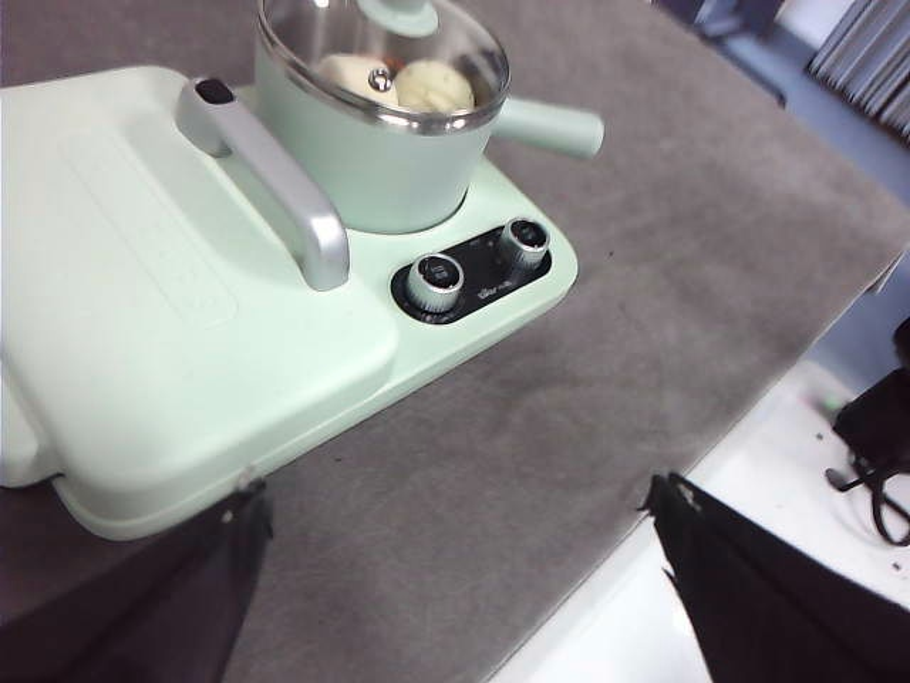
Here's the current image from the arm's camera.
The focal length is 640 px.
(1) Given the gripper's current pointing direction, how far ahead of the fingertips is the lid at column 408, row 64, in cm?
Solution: 31.0 centimeters in the pointing direction.
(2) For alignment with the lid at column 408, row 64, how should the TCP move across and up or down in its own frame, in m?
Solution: Shift 0.035 meters left and 0.090 meters up.
